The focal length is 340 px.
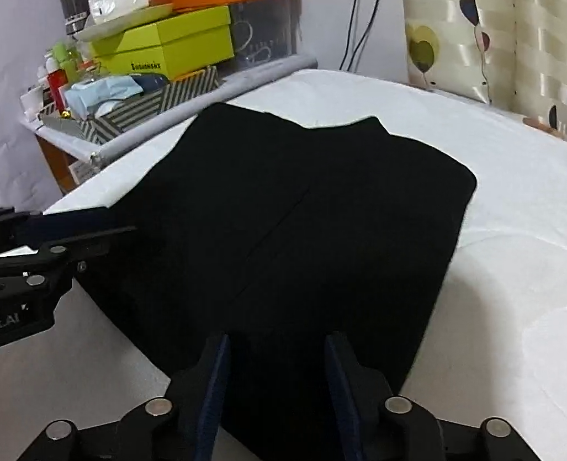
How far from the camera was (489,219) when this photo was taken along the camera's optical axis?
0.666 ft

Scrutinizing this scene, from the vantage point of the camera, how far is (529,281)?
161 mm

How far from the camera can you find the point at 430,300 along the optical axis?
0.442 ft

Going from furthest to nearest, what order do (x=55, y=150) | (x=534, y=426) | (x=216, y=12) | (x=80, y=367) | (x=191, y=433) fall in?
(x=55, y=150)
(x=216, y=12)
(x=80, y=367)
(x=534, y=426)
(x=191, y=433)

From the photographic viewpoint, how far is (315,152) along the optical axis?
0.214 metres

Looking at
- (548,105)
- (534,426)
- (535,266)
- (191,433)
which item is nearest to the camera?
(191,433)

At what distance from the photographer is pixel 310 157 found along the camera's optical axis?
0.691 ft

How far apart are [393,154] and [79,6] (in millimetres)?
1047

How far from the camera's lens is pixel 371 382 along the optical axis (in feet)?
0.275

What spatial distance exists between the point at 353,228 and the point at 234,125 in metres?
0.125

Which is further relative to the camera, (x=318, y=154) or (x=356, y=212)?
(x=318, y=154)

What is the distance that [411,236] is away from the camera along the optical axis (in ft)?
0.521

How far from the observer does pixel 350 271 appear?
5.79 inches

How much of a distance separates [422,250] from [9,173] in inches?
44.46

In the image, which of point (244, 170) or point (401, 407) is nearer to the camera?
point (401, 407)

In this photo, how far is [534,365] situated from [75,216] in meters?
0.251

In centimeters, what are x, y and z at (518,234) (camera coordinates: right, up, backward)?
(15.8, 0.0, -19.0)

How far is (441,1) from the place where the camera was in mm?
338

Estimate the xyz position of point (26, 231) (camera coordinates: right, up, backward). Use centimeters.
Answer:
(-13.5, 0.2, -14.2)

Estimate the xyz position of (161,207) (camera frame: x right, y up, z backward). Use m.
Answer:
(-0.073, 0.014, -0.195)

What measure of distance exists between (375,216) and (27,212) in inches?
7.56

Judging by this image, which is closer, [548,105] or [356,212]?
[356,212]

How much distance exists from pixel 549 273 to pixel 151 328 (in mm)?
228
